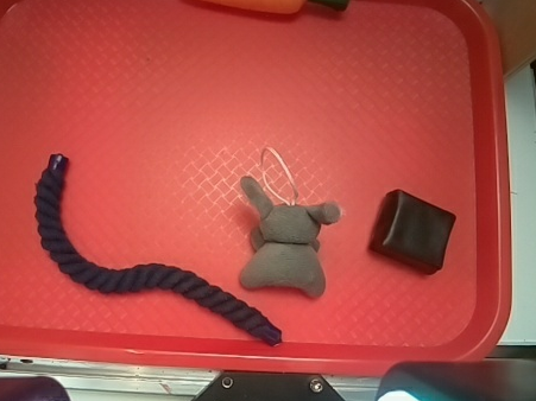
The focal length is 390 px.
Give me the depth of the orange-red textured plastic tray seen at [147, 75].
It's 29.7 centimeters away.
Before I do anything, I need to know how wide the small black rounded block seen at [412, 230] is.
5.1 centimeters or so.
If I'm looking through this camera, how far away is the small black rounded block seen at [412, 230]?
Somewhere near 26.5 centimeters.
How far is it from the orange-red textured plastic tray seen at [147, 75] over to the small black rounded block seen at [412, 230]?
Straight line: 22.6 centimeters.
